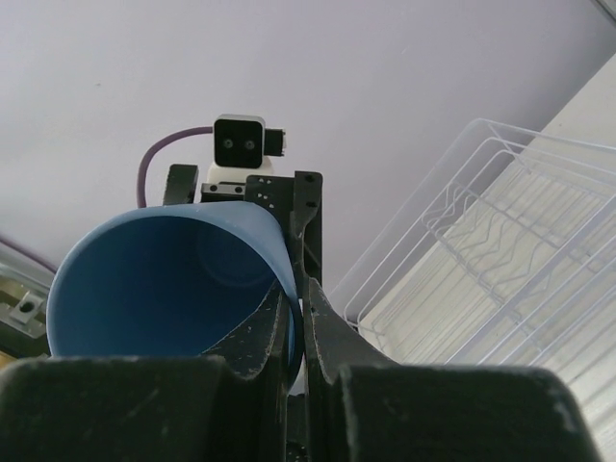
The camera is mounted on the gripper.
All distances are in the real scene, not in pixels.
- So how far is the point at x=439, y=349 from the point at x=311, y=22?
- 54.0 cm.
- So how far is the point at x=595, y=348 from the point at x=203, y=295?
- 38.8 cm.
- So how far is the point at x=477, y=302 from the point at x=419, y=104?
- 34.7 cm.
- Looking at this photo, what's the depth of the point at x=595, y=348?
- 37.0 cm.
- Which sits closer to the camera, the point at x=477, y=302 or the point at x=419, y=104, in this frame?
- The point at x=477, y=302.
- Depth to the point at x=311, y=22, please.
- 59.5 cm.
